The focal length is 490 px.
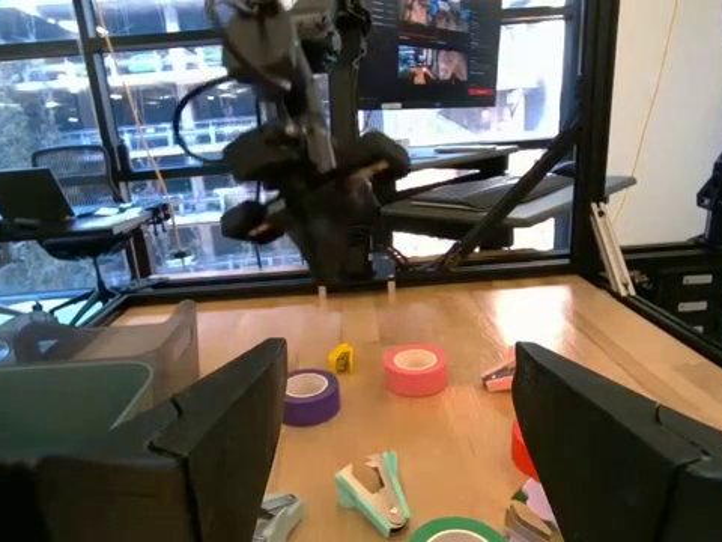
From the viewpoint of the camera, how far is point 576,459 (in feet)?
0.26

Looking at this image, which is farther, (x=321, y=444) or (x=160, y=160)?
(x=160, y=160)

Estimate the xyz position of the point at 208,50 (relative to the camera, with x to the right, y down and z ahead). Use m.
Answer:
(-1.026, -1.478, 3.245)

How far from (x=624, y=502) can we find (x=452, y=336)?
52.1cm

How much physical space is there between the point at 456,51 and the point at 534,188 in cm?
69.7

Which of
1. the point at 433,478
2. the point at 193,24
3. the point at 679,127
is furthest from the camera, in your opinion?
the point at 193,24

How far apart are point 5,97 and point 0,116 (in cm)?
13.3

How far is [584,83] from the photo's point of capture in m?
0.69

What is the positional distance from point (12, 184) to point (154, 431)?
8.344 ft

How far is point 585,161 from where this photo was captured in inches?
28.37

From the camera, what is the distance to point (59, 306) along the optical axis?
3.18 m

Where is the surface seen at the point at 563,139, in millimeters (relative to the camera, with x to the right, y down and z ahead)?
(295, -192, 716)

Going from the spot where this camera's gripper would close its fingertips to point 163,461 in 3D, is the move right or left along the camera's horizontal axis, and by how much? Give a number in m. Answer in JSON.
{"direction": "left", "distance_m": 0.031}

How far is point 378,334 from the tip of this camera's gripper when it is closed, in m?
0.49

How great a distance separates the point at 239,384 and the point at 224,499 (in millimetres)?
17

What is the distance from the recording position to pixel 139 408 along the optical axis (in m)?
0.33

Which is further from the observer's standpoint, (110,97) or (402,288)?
(110,97)

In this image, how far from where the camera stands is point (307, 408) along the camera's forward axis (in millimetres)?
424

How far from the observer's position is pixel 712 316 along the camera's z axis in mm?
796

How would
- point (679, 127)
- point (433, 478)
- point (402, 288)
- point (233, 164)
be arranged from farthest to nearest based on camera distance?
point (679, 127) > point (402, 288) > point (233, 164) > point (433, 478)

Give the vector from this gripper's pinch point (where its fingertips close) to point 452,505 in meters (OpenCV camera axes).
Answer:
(0.053, 0.139, 0.219)

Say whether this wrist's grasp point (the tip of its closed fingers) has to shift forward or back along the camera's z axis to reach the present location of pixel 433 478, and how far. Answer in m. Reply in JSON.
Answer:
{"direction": "forward", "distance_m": 0.245}

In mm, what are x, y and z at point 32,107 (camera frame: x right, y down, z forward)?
(-2200, -1091, 3194)

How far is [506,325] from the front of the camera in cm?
60.3

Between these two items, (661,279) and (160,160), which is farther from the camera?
(160,160)

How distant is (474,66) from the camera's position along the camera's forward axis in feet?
4.57

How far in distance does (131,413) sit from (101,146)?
355.5cm
